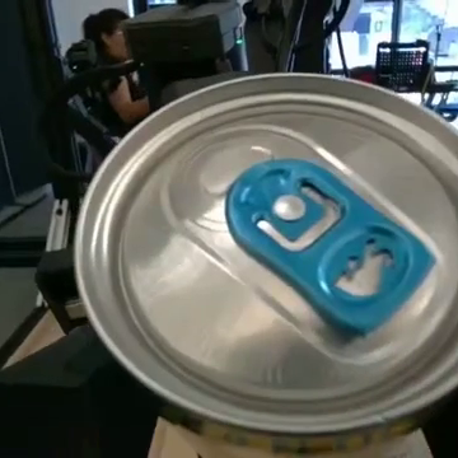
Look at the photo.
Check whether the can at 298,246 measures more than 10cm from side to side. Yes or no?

no

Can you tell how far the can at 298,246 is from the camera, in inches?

The camera is 2.6in from the can at 298,246.

